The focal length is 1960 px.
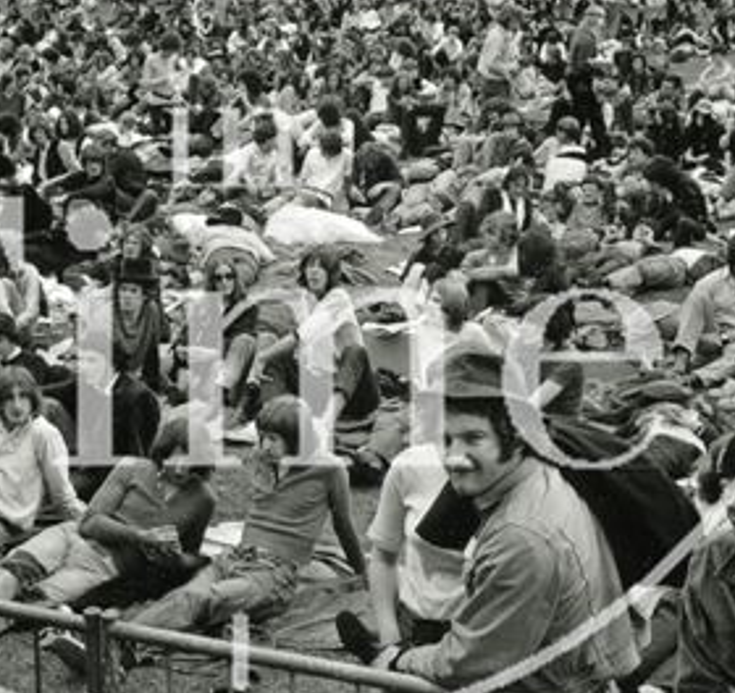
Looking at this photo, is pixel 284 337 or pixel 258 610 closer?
pixel 258 610

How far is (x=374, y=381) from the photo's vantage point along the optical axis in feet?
34.2

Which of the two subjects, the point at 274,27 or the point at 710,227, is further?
the point at 274,27

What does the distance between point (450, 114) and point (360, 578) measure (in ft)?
45.3

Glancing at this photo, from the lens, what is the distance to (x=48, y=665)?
7319 millimetres

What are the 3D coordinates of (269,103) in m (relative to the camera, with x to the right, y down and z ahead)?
(-1.05, -2.60, 20.89)

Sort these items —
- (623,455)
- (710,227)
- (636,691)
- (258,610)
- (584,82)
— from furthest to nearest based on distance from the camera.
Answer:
1. (584,82)
2. (710,227)
3. (258,610)
4. (636,691)
5. (623,455)

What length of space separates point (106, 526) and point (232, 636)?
2.18 ft

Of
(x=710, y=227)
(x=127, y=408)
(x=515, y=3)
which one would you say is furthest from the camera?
(x=515, y=3)

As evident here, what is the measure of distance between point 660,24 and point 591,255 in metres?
22.6

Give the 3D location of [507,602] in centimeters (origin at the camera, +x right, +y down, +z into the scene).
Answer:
(29, 52, 414)

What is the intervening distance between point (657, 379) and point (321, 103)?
806 cm

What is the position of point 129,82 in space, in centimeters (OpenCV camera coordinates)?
(-298, -331, 2436)

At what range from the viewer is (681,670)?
416 centimetres

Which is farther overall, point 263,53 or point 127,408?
point 263,53

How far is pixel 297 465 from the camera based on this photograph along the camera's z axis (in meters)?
7.84

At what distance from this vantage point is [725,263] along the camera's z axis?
12.2 meters

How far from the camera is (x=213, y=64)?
1007 inches

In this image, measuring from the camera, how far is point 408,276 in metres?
13.6

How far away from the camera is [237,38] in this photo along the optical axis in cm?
2919

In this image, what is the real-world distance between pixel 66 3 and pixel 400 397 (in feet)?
95.8

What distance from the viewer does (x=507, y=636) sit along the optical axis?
415 centimetres

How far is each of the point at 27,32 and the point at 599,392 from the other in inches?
818
